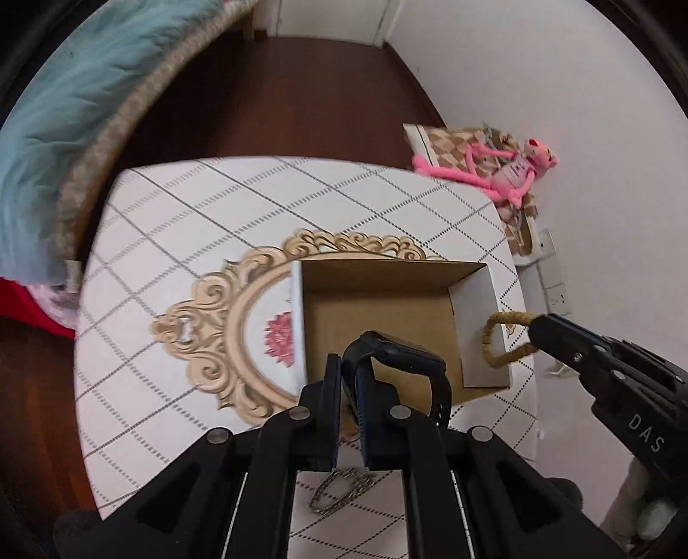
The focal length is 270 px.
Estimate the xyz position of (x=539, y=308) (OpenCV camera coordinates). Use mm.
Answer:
(603, 50, 660)

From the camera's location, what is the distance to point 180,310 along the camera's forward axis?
0.708 ft

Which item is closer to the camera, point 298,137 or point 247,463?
point 247,463

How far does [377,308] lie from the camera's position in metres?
0.257

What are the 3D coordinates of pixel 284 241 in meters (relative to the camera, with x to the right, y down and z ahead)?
(-0.062, -0.051, 0.261)

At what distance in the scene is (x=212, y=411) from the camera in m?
0.196

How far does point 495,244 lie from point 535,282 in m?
0.516

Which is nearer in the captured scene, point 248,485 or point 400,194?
point 248,485

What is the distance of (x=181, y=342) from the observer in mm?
207

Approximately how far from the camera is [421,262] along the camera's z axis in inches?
8.22

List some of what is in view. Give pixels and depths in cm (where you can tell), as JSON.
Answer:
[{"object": "open cardboard box", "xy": [377, 308], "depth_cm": 25.7}, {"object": "white patterned table", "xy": [258, 205], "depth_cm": 26.7}, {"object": "grey chain necklace", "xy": [339, 490]}, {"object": "black smartwatch", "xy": [400, 357], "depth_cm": 10.7}, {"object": "bracelet", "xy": [498, 339]}]

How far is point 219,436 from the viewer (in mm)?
67

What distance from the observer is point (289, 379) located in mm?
222

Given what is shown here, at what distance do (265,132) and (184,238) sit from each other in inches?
34.30

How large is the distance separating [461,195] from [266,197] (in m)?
0.271

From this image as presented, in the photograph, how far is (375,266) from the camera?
21.0cm

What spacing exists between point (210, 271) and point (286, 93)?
1.221 meters

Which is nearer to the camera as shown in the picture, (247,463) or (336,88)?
(247,463)
